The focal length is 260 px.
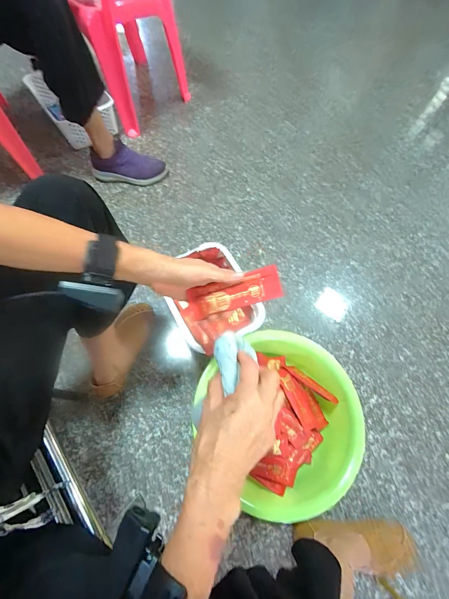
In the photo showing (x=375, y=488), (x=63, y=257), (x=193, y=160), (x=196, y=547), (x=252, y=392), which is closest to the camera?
(x=196, y=547)

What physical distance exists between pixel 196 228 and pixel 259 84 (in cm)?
72.8

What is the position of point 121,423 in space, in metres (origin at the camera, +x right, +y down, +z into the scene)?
(-0.235, 0.283, 0.599)

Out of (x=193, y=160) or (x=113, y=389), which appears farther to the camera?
(x=193, y=160)

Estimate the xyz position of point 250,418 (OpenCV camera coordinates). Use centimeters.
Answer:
(2.5, 11.5, 25.3)

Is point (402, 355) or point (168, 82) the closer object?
point (402, 355)

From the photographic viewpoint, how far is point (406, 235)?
2.672 feet

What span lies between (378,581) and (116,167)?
3.900 feet

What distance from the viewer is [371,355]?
67.7cm

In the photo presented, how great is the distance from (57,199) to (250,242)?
0.518 meters

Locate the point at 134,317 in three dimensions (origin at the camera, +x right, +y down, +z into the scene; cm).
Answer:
(-22.8, 4.7, 67.1)

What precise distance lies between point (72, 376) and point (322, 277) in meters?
0.706

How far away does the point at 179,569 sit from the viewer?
0.643 ft

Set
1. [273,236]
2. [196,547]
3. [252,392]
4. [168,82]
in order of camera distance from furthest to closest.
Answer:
[168,82]
[273,236]
[252,392]
[196,547]

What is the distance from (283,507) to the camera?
1.563 ft

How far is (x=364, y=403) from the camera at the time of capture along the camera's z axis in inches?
24.96

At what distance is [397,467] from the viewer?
1.897 ft

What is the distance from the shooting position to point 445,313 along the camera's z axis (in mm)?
719

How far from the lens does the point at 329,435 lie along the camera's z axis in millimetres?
586

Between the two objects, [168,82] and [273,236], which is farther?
[168,82]

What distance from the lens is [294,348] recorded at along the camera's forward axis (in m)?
0.592

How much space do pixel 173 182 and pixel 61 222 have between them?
2.122 ft

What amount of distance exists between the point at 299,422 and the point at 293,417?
0.015 m
